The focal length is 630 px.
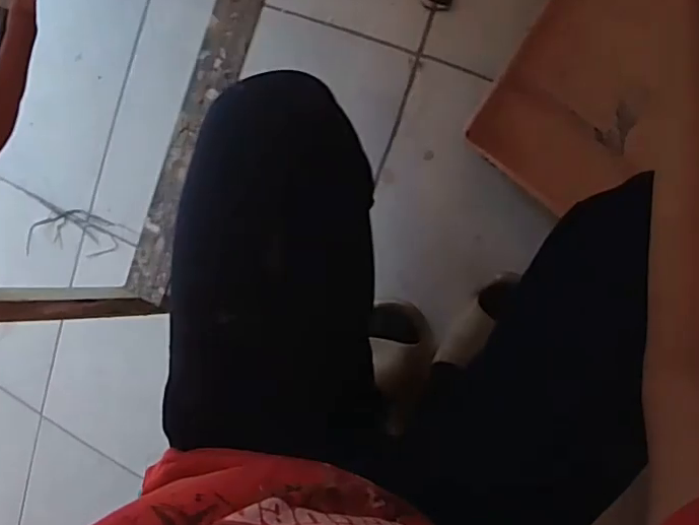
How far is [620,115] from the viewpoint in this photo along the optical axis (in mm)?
721

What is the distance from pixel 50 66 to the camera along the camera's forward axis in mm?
860

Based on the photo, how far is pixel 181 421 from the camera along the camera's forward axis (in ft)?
1.80

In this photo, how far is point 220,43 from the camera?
0.57 m

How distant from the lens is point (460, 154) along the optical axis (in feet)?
2.61
